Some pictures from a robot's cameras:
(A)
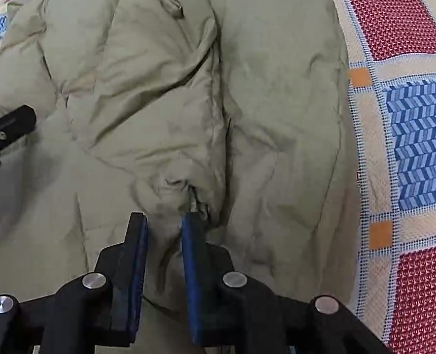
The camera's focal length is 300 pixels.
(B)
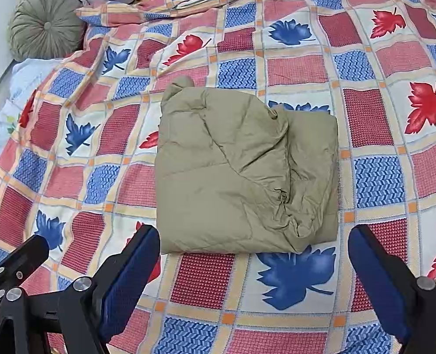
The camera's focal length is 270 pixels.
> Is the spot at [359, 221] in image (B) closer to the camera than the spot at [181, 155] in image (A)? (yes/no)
no
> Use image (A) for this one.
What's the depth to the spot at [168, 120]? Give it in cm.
15
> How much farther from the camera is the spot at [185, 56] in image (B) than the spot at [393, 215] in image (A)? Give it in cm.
47
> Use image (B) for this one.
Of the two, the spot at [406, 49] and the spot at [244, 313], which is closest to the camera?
spot at [244, 313]
